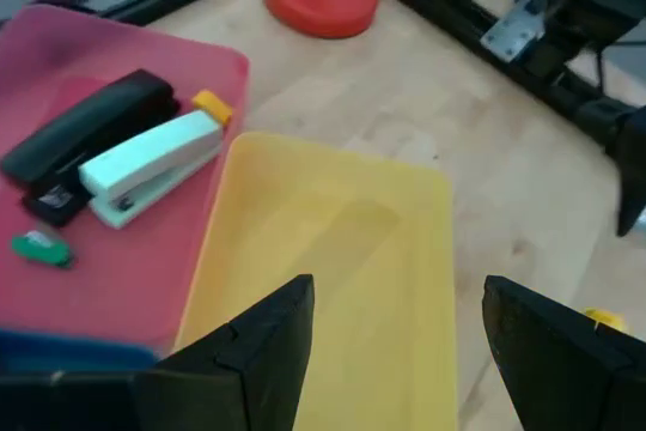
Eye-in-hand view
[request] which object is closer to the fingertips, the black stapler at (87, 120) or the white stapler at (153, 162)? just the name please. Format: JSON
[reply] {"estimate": "white stapler"}
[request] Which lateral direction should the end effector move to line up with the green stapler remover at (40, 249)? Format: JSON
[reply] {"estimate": "left"}
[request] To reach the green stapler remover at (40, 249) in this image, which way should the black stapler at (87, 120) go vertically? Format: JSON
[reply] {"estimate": "down"}
